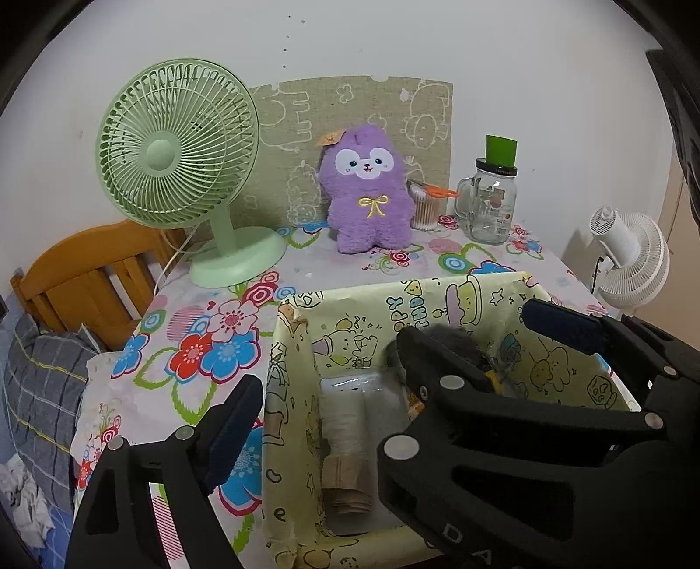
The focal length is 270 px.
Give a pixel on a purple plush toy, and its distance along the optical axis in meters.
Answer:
(370, 197), 0.370 meters

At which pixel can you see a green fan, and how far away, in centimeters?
(175,158), 20.5 centimeters

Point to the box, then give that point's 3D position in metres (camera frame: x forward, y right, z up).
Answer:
[280,394], at (0.123, -0.035, -0.043)

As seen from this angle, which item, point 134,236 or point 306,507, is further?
point 134,236

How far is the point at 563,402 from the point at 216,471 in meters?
0.208

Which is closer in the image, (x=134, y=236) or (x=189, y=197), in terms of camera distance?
(x=189, y=197)

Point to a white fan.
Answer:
(630,258)

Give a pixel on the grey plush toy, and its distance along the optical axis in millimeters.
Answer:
(453, 339), 204 millimeters

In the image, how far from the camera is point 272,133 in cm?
39.3

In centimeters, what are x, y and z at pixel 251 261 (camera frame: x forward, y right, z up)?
(37.9, -15.2, 6.6)

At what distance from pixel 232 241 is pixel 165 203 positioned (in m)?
0.156

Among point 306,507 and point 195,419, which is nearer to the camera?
point 306,507

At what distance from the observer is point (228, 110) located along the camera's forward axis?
0.666ft

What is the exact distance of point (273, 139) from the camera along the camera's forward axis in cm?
39.9

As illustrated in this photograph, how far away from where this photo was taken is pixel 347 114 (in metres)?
0.387

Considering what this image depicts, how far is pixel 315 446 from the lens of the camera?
0.498 feet

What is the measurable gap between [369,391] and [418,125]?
18.09 inches

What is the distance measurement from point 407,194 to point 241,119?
27.3cm

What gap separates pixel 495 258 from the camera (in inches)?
15.16

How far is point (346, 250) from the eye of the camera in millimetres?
402

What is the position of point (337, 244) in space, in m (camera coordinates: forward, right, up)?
(0.410, -0.024, 0.095)

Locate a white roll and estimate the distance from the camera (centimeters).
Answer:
[344,420], 18.1 centimeters

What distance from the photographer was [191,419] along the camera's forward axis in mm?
204
